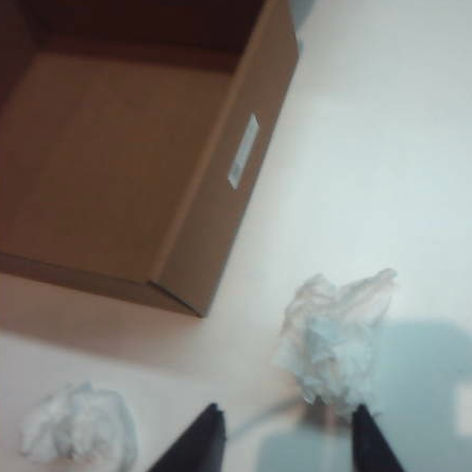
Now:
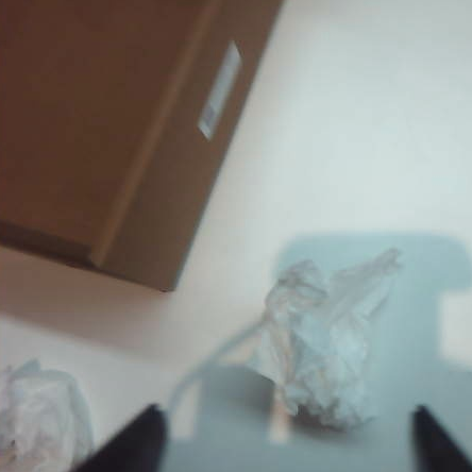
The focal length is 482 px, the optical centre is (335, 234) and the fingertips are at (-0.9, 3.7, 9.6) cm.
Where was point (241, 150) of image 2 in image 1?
[261, 198]
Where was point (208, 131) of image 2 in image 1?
[235, 182]
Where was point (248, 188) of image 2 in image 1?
[267, 227]
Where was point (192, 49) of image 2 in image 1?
[223, 118]
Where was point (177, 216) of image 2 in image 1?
[211, 249]
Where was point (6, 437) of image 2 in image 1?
[65, 442]
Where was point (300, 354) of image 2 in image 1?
[315, 345]
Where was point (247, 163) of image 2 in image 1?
[266, 208]
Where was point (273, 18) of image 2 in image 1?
[283, 96]
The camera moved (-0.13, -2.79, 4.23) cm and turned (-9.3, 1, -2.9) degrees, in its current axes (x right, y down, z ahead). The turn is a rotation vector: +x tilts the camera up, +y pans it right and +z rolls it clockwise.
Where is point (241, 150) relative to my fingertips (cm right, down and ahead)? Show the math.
Same point in image 1: (261, 198)
Lens distortion: small
With the camera's turn undone = (261, 198) rotated by (9.3, -1, 2.9) degrees = (254, 113)
Disparity in y = 113 - 150 = -37 px
Pixels from centre = 113 - 234 = -121 px
Depth = (focal length * move down - pixels from centre * move ahead) / disparity = (482 * (-2.79) - (-121) * 4.23) / (-37) = (-1344.78 - (-511.83)) / (-37) = -832.95 / (-37) = 22.5 cm
Right of the camera = (x - centre x) * depth / focal length = (241 - 335) * 22.5 / 482 = -4.4 cm
Down from the camera = (y - centre y) * depth / focal length = (150 - 234) * 22.5 / 482 = -3.9 cm
From the fingertips = (right, down, depth) - fingertips = (-4.4, -3.9, 22.5) - (-0.9, 3.7, 9.6) = (-3.5, -7.6, 12.9) cm
Between the fingers? no
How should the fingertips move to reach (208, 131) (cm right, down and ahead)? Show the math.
Same point in image 1: (235, 182)
Lens distortion: small
With the camera's turn undone = (235, 182) rotated by (9.3, -1, 2.9) degrees = (228, 95)
Disparity in y = 95 - 131 = -36 px
Pixels from centre = 95 - 234 = -139 px
Depth = (focal length * move down - pixels from centre * move ahead) / disparity = (482 * (-2.79) - (-139) * 4.23) / (-36) = (-1344.78 - (-587.97)) / (-36) = -756.81 / (-36) = 21.0 cm
Right of the camera = (x - centre x) * depth / focal length = (208 - 335) * 21.0 / 482 = -5.5 cm
Down from the camera = (y - centre y) * depth / focal length = (131 - 234) * 21.0 / 482 = -4.5 cm
From the fingertips = (right, down, depth) - fingertips = (-5.5, -4.5, 21.0) - (-0.9, 3.7, 9.6) = (-4.6, -8.2, 11.4) cm
Between the fingers? no
